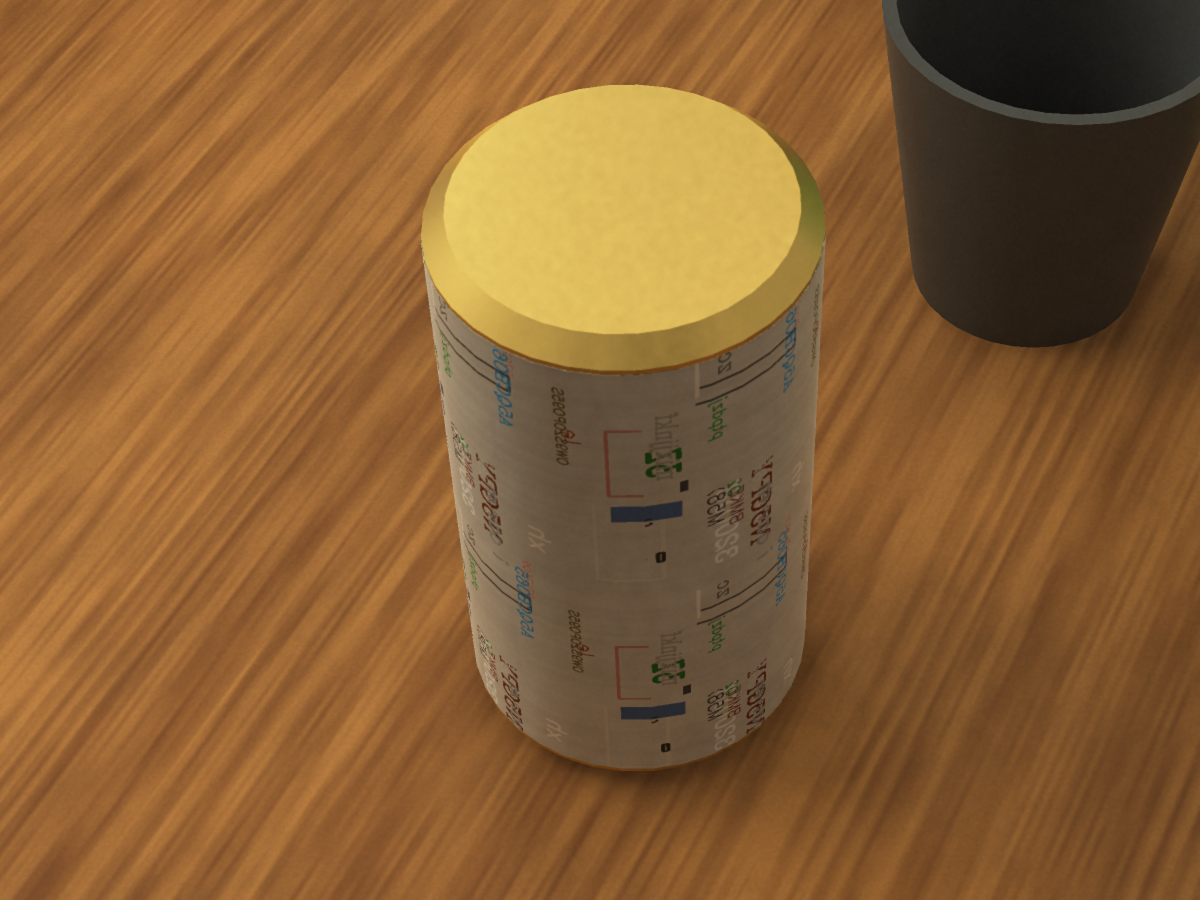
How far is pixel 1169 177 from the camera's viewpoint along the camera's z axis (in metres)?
0.487

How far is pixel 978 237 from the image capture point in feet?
1.634

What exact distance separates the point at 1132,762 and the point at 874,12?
0.227 meters

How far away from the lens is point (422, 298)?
54.1cm

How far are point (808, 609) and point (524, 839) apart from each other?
0.077 metres

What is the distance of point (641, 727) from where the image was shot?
44.1cm

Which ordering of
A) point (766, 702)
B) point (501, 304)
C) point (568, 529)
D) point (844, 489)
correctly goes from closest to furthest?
1. point (501, 304)
2. point (568, 529)
3. point (766, 702)
4. point (844, 489)

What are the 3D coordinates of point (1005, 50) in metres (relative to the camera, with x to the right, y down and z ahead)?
(0.090, -0.089, 0.529)

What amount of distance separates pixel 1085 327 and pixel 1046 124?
0.074 meters

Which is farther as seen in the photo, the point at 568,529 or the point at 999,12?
the point at 999,12

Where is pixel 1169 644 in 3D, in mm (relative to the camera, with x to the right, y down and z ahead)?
(113, 39, 472)

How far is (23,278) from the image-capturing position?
1.804 feet

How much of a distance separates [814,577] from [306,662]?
10.5cm

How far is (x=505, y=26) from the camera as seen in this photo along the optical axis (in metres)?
0.602

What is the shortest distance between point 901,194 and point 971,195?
0.070 metres

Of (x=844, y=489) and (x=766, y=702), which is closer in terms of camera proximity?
(x=766, y=702)

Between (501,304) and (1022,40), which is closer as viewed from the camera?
(501,304)

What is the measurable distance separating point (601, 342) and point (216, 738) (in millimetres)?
145

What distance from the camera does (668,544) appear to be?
1.311 feet

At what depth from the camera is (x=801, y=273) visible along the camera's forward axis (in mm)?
376

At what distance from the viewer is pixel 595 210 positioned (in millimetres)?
383

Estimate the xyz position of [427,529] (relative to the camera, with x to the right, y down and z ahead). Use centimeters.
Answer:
(-3.6, 1.7, 49.8)

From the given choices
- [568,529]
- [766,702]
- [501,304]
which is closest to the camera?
[501,304]
